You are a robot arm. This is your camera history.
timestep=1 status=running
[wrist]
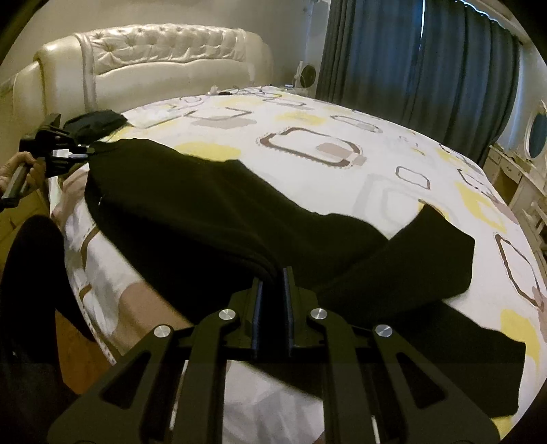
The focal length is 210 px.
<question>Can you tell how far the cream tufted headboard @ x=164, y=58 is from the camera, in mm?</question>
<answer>Around 844 millimetres.</answer>
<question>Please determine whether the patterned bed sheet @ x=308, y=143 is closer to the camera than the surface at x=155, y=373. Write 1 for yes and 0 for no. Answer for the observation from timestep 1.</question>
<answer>0</answer>
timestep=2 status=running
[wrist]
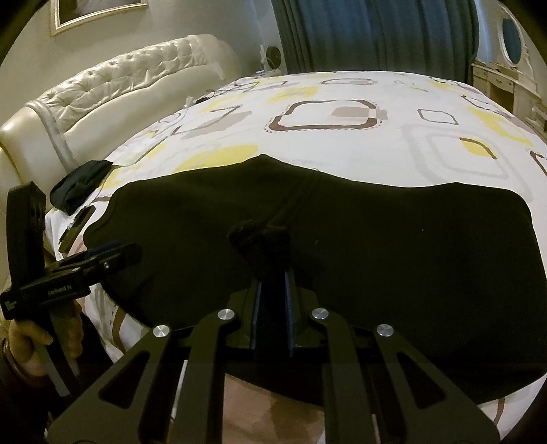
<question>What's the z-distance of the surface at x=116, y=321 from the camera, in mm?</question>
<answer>It's about 160 millimetres away.</answer>
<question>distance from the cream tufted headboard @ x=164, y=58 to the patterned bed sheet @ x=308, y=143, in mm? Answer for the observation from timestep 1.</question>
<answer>roughly 1103 millimetres</answer>
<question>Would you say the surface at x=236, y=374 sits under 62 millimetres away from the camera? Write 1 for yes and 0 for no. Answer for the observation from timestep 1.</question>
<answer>0</answer>
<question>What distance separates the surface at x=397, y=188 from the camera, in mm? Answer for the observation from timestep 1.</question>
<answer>I'd estimate 404 millimetres.</answer>
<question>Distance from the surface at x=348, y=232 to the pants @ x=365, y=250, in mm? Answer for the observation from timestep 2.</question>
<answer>Close to 23 millimetres.</answer>
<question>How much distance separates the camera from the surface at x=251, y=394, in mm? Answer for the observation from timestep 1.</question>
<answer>That's 120 millimetres.</answer>
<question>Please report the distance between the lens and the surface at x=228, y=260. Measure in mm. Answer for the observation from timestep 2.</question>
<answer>178 millimetres or so.</answer>
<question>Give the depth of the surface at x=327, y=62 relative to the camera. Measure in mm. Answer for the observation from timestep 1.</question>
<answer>About 2328 millimetres.</answer>
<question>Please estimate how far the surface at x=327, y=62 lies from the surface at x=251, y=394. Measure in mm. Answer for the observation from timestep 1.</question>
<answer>It's about 3375 millimetres.</answer>
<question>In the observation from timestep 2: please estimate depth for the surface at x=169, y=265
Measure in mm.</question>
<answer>Somewhere near 186 millimetres.</answer>
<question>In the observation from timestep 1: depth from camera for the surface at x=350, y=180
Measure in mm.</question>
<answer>401 millimetres, roughly.</answer>
